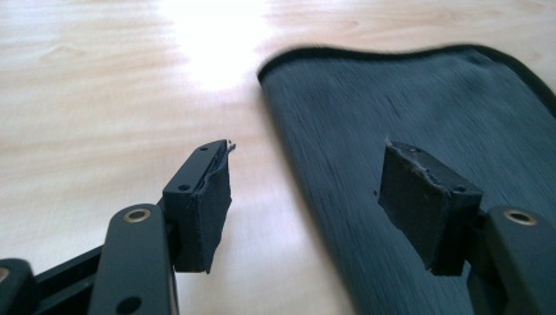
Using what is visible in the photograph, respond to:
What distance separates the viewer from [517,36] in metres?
0.254

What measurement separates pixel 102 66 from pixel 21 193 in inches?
3.13

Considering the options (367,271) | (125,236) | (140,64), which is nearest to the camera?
(125,236)

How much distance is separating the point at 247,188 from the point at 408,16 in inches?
8.32

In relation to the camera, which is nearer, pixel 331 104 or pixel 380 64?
pixel 331 104

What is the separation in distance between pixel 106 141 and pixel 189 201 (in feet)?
0.312

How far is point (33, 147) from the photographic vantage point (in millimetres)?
131

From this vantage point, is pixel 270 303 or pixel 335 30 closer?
pixel 270 303

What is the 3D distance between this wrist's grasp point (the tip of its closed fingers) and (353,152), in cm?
5.0

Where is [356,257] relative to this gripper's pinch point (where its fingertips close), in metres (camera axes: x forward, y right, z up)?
(0.002, 0.021, -0.038)

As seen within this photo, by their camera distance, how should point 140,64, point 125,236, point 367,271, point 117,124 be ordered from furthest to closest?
point 140,64 > point 117,124 > point 367,271 > point 125,236

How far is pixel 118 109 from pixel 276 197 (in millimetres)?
94

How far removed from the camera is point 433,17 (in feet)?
0.809

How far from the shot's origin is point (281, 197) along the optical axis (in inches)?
5.46

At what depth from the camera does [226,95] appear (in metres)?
0.165

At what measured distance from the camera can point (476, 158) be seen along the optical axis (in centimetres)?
16.7

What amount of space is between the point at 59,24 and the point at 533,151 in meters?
0.301

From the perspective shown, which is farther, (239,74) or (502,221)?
(239,74)

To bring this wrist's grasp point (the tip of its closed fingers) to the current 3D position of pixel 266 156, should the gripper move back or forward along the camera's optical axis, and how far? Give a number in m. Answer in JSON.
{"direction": "forward", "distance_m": 0.037}

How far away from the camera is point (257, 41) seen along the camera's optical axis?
0.633ft

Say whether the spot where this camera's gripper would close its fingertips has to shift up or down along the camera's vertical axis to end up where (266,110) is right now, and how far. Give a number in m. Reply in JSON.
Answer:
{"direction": "up", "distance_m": 0.029}

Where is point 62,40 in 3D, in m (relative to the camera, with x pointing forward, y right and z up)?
(0.167, -0.127, 0.069)

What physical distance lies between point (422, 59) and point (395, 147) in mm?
150

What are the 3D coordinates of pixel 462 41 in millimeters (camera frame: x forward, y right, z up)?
(236, 154, 97)

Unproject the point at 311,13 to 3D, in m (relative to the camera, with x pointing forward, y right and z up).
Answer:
(0.219, 0.026, 0.111)

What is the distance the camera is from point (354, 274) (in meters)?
0.115

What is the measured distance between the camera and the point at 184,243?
73mm
